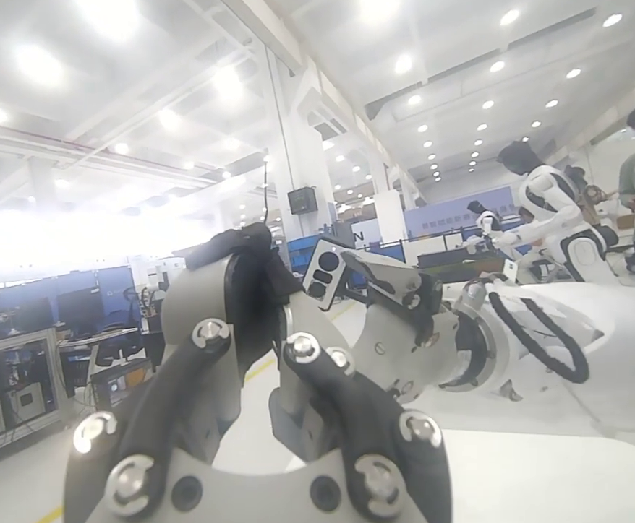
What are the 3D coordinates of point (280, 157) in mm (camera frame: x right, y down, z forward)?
(-1034, -2683, 8268)

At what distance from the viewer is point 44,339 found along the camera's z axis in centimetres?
249.6

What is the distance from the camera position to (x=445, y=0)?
838.7 centimetres

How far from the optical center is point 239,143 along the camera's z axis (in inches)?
439.02

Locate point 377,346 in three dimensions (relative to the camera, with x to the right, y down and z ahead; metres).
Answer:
(0.036, 0.057, 0.223)

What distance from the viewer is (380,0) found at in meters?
7.789

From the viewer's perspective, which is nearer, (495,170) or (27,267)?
(27,267)

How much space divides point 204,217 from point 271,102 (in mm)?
4580

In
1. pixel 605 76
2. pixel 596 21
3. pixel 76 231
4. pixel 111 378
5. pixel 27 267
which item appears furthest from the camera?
pixel 605 76

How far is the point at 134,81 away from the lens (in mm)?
8182

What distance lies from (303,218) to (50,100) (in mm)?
7886

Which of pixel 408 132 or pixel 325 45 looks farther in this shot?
pixel 408 132

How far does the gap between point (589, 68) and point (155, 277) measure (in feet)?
49.283

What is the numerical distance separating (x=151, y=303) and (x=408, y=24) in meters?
9.242

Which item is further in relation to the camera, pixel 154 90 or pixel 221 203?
pixel 221 203

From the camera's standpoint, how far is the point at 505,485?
23.24 inches

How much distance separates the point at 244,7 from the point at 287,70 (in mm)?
2772

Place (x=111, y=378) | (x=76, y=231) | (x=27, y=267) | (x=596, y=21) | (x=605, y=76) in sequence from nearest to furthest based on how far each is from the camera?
(x=111, y=378)
(x=27, y=267)
(x=76, y=231)
(x=596, y=21)
(x=605, y=76)

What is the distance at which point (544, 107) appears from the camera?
13.347 metres

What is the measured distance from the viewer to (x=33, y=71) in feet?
23.025

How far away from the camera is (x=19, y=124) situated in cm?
834.0

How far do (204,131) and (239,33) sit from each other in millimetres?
3345

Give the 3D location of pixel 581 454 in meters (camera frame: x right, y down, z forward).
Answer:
(0.442, 0.335, 0.643)
